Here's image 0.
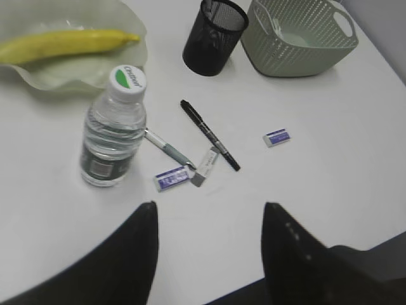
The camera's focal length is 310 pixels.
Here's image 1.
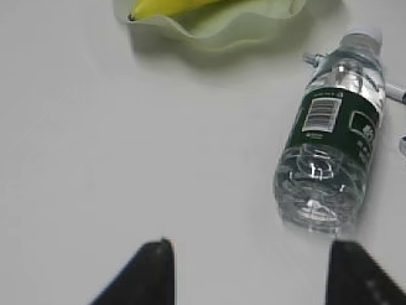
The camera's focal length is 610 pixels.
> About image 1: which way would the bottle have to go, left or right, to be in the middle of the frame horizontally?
left
